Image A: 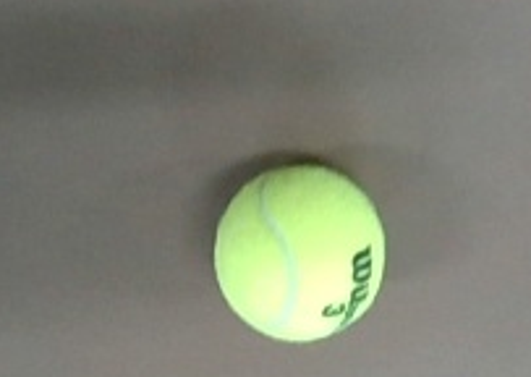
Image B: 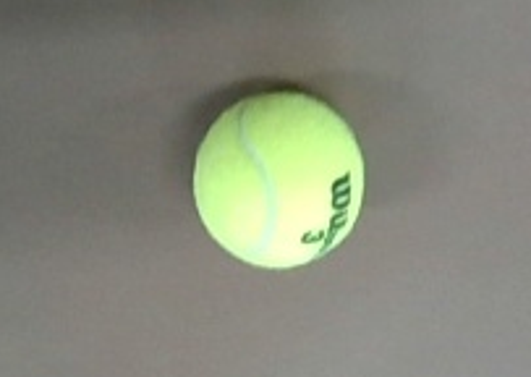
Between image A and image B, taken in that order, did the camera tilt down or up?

Down

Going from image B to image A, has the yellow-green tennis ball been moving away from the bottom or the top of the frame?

The top

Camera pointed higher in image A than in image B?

Yes

